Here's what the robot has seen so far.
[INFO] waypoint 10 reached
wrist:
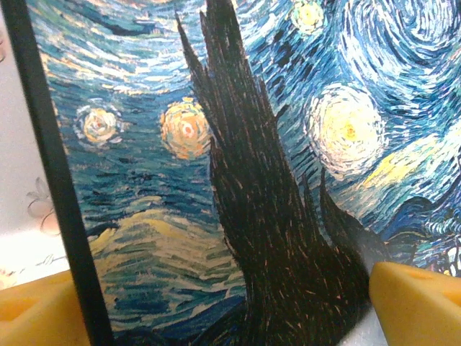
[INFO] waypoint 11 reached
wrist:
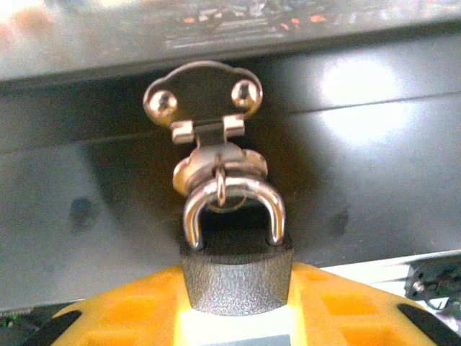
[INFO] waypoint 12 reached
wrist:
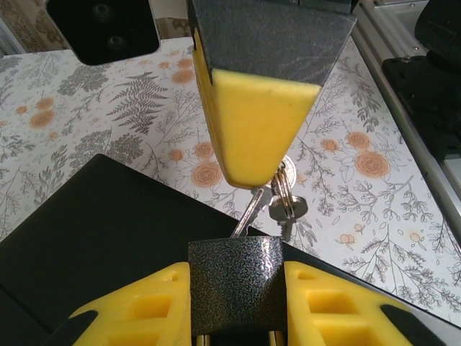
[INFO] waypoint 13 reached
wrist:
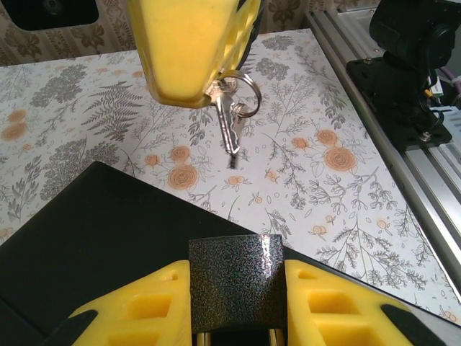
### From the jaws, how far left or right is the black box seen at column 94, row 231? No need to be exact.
left: 67 millimetres

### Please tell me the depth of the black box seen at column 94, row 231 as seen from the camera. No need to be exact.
131 millimetres

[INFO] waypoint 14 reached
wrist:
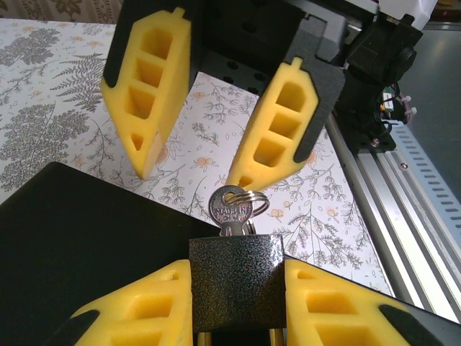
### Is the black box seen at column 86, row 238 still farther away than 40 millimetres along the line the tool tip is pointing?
no

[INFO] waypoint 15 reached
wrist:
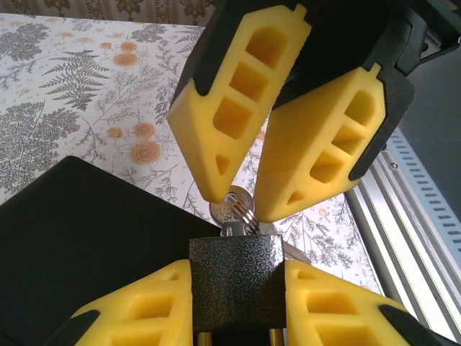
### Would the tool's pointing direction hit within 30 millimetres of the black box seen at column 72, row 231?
no

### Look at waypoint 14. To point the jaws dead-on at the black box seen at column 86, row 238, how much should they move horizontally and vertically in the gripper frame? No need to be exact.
left: 60 millimetres, then up: 0 millimetres

